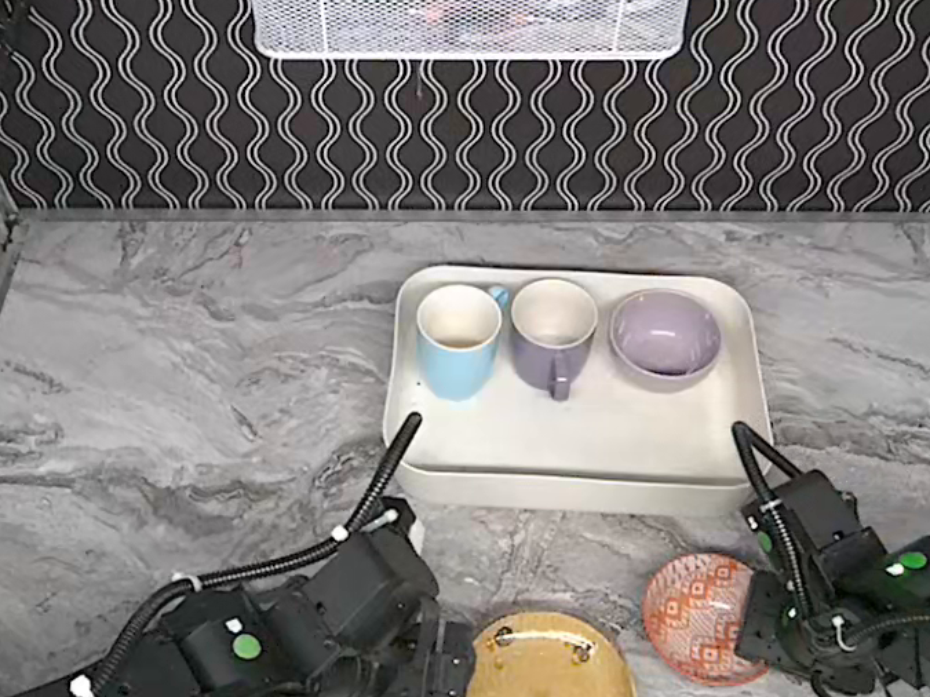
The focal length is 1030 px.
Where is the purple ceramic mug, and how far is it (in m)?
(554, 317), 1.084 m
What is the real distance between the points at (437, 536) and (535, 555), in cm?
9.3
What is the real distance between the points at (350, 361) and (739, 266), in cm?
46.1
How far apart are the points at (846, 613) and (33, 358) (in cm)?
84.3
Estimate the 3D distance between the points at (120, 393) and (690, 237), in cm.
66.6
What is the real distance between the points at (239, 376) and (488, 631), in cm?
38.8
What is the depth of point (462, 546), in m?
0.964
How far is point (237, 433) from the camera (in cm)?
104.2
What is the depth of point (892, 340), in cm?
111.9
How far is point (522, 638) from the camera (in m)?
0.879
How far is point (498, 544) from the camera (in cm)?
96.3
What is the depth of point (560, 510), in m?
0.980
